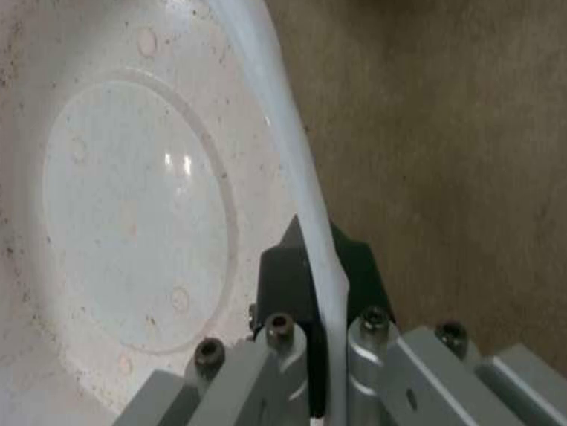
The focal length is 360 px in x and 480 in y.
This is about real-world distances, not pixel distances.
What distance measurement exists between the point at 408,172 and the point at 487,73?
186 mm

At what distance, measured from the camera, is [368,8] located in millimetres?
702

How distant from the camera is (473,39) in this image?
64.2 centimetres

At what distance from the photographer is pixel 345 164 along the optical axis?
0.755 meters

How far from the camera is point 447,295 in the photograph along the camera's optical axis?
0.707 metres

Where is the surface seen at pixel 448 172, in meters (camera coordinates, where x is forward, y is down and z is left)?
(0.683, -0.058, -0.311)

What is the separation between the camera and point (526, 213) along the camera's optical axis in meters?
0.640

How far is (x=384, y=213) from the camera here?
736mm

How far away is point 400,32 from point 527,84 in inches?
8.95

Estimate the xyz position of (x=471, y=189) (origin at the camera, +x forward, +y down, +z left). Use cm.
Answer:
(67.0, -3.2, -34.8)

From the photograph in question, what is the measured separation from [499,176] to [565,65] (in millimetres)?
166

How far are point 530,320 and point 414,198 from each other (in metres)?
0.261

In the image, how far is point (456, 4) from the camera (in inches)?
25.38

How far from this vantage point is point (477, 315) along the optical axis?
69.0cm

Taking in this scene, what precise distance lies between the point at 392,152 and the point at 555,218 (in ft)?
0.947

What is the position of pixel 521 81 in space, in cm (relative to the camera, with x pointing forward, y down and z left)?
(62.3, -17.1, -41.3)

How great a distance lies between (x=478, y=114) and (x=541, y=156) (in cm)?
11.5

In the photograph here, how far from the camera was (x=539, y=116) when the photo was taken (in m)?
0.619
